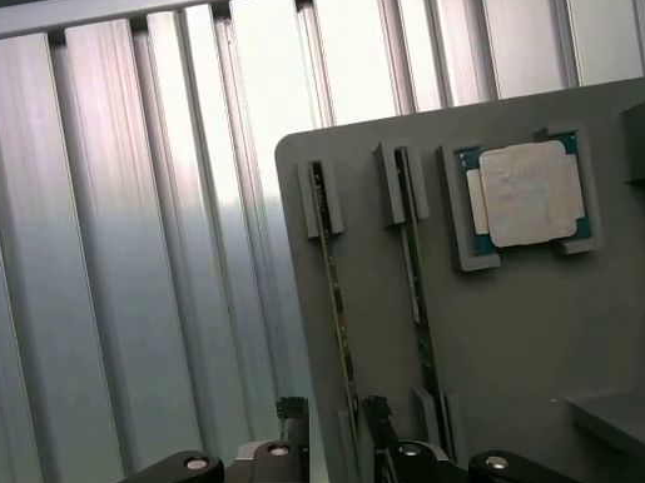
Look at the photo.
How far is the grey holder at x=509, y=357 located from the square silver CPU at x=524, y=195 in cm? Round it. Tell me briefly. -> Approximately 7 cm.
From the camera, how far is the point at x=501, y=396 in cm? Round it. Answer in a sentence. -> I'd say 23 cm.
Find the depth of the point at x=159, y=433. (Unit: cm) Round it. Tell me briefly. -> Estimated at 23 cm.
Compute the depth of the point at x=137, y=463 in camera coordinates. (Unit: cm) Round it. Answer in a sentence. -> I'd estimate 23 cm.
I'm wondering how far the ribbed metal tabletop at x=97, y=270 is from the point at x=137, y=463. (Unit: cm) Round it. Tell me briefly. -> About 9 cm, straight-line.
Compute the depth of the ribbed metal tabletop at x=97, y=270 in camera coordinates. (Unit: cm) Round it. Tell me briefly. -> About 23 cm.
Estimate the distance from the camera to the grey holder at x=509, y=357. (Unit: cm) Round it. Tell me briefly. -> Roughly 23 cm.
